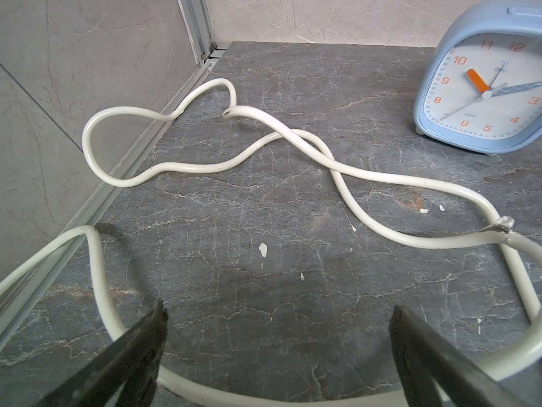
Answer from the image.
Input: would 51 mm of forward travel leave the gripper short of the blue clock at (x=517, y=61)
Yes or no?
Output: Yes
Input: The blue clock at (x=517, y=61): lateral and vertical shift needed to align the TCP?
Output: Right by 167 mm and up by 94 mm
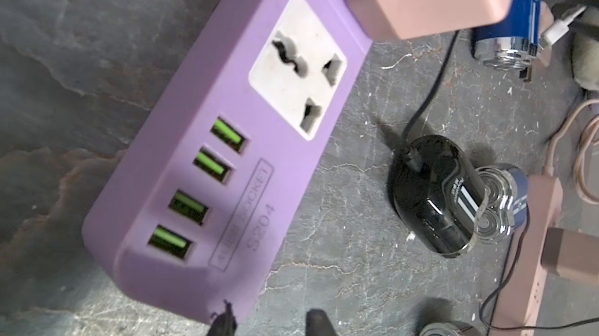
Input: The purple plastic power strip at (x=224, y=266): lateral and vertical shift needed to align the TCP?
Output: Left by 13 mm and up by 13 mm
